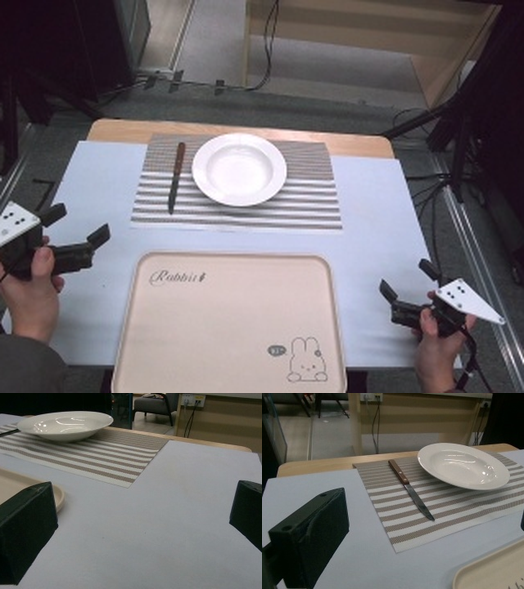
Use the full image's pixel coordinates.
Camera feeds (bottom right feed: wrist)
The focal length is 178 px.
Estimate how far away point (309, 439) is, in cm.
204.1
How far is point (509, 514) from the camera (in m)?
0.339
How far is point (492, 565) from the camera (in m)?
0.240
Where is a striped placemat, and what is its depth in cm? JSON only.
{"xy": [455, 507], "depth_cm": 33.5}
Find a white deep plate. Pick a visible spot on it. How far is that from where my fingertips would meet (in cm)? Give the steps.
Where the fingertips would meet: at (431, 494), depth ~ 11.2 cm
White deep plate: at (461, 466), depth ~ 46.2 cm
Forward = object depth - fingertip depth = 46.2 - 11.2 = 35.0 cm
Right of the fingertips ~ 10.8 cm
Down from the fingertips ~ -6.7 cm
Straight-line distance = sqrt(forward**2 + right**2 + down**2) = sqrt(35.0**2 + 10.8**2 + (-6.7)**2) = 37.2 cm
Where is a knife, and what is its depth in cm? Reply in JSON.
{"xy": [412, 489], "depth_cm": 35.8}
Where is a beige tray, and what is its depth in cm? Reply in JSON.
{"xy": [505, 573], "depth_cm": 23.3}
